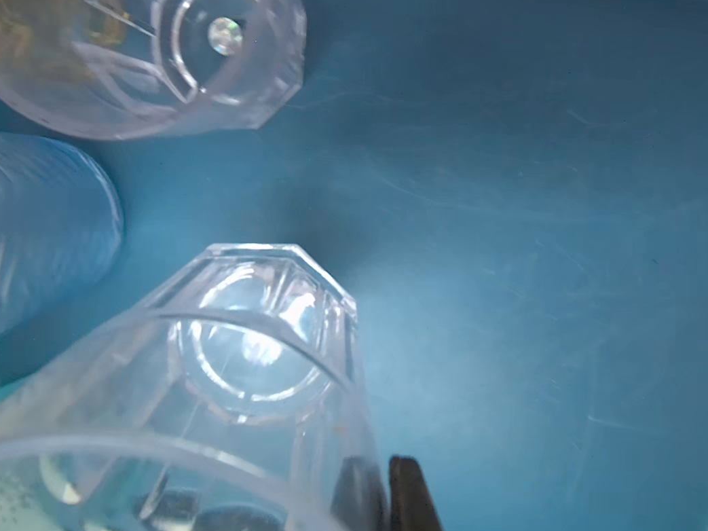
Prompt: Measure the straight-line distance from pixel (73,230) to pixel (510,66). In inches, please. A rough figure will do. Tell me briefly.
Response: Approximately 7 inches.

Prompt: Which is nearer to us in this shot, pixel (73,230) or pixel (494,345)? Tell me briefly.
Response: Pixel (73,230) is closest.

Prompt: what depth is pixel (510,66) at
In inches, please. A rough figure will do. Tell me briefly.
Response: 7 inches or so.

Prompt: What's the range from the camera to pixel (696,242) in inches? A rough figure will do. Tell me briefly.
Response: Looks like 8 inches.

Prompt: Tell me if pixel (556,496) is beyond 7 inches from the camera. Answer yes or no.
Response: Yes

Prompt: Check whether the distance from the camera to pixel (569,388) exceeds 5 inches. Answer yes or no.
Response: Yes

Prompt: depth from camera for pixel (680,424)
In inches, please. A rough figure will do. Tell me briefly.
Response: About 9 inches.

